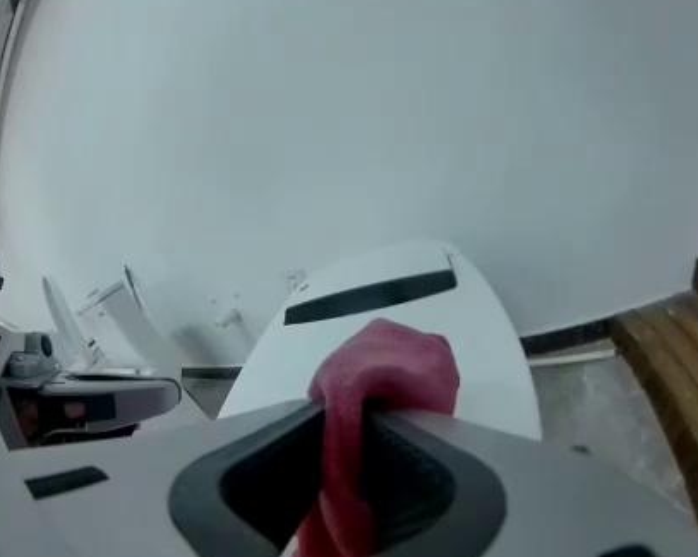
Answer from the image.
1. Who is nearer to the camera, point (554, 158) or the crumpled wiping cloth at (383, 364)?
The crumpled wiping cloth at (383, 364).
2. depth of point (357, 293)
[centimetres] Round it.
41 centimetres.
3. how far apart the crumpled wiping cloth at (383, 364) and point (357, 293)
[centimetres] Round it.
30 centimetres.
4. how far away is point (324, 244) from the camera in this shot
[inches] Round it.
28 inches.
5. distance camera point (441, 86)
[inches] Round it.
18 inches.
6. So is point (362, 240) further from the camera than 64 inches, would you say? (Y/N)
N.
